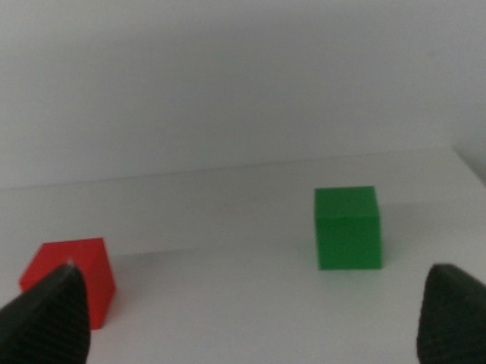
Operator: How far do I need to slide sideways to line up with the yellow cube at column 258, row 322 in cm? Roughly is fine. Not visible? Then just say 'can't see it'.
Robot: can't see it
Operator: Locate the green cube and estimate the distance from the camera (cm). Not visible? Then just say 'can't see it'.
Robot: column 347, row 229, 43 centimeters
